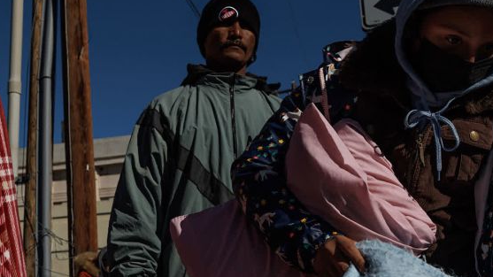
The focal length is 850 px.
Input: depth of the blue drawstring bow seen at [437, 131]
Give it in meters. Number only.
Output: 1.42
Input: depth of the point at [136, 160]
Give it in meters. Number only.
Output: 2.22
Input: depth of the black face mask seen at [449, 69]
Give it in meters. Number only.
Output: 1.46
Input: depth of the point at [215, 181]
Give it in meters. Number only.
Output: 2.14
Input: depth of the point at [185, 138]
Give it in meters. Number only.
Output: 2.18
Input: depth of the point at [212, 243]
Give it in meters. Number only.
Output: 1.53
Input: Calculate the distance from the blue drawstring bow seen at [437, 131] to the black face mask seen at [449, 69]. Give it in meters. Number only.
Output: 0.12
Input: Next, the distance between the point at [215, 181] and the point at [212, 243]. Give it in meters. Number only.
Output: 0.63
